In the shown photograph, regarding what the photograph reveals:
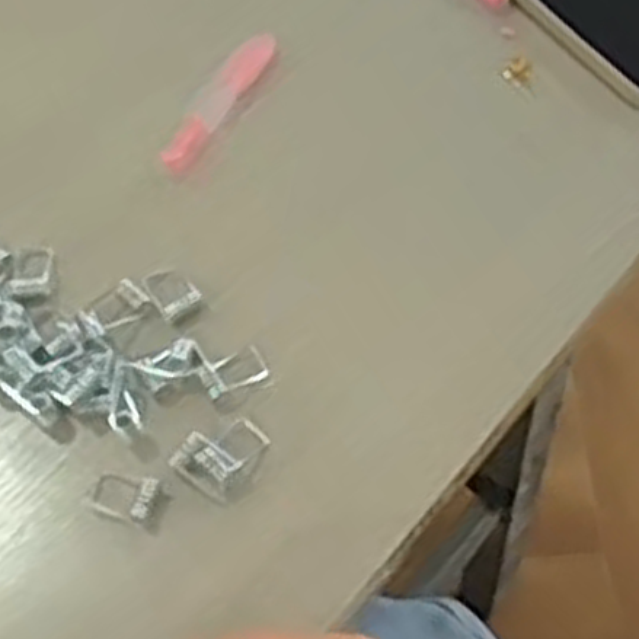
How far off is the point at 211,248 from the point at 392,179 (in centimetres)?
7.8

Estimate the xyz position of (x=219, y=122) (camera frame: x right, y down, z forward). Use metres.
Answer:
(-0.040, -0.078, 0.456)

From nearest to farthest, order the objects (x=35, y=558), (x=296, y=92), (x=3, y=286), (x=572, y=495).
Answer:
1. (x=35, y=558)
2. (x=3, y=286)
3. (x=296, y=92)
4. (x=572, y=495)

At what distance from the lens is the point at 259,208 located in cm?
44.3

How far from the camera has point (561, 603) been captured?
1.096 m

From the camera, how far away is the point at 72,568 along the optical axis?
1.229 ft

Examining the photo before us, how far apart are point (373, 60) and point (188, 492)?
197mm

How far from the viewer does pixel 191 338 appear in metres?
0.405

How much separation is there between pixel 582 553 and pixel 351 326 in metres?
0.757

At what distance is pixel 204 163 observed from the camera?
44.8 cm

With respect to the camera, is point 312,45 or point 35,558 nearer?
point 35,558

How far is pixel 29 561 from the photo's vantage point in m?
0.378

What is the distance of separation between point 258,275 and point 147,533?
0.103m

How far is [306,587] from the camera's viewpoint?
1.188ft

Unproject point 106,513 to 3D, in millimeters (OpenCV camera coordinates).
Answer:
(-68, 62, 383)

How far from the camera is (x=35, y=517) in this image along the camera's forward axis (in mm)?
385

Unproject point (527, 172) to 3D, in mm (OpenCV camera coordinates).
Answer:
(82, -58, 448)

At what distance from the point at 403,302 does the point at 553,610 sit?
0.747m

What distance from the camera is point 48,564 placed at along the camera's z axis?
37.7 cm

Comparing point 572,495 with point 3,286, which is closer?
point 3,286

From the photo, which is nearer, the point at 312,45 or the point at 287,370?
the point at 287,370

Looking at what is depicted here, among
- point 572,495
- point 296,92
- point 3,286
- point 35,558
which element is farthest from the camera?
point 572,495

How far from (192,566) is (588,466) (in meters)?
0.829
